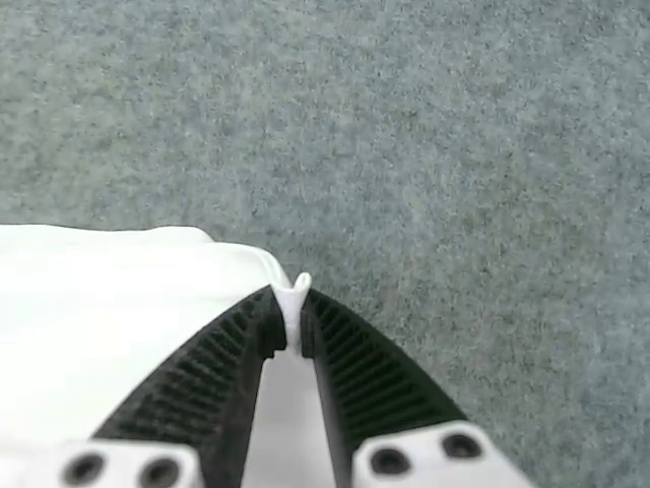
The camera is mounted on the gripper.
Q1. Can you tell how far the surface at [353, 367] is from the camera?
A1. 10.1 cm, roughly.

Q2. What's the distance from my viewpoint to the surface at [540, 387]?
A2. 17.0 cm, roughly.

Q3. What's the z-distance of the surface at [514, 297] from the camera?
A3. Close to 17.8 cm.

